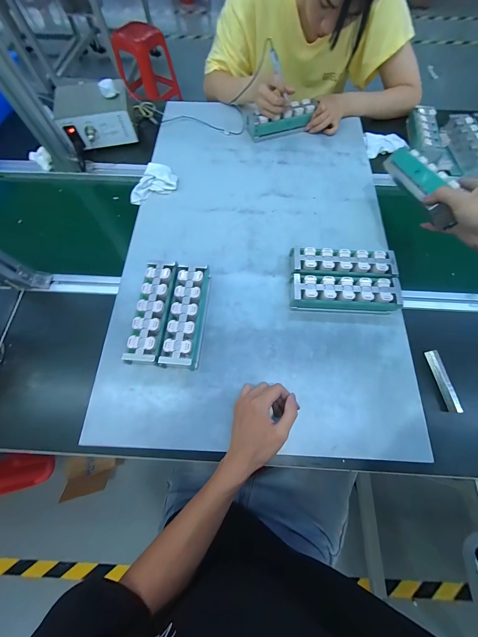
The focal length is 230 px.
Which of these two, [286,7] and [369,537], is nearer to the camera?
[286,7]

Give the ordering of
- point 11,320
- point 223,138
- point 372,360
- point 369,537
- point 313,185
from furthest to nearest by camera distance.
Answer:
1. point 369,537
2. point 223,138
3. point 313,185
4. point 11,320
5. point 372,360

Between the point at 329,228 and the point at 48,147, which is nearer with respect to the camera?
the point at 329,228

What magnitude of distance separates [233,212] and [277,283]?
207 millimetres

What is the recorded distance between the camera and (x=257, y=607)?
269 millimetres

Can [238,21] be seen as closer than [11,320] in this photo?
No

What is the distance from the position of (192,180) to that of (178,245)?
8.04 inches

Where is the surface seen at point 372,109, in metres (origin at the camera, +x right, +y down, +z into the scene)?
(0.379, -0.593, 0.662)

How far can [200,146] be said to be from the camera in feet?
2.058

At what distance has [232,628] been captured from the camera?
0.258 m

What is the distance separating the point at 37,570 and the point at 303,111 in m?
1.866

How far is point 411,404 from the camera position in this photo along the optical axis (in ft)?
1.268

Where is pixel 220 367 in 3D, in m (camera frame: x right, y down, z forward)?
(-0.032, 0.087, 0.407)

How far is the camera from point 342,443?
1.186 feet

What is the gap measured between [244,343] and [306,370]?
11.9cm

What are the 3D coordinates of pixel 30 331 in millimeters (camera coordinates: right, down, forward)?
(-451, 28, 505)

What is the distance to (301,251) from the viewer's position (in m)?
0.444

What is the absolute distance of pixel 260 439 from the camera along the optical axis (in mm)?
315

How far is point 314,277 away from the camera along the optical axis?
0.422 meters

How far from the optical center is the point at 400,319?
0.434m

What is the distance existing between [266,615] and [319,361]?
32.5 cm

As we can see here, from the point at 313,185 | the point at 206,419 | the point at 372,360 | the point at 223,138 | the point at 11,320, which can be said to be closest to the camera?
the point at 206,419

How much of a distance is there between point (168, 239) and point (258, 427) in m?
0.412
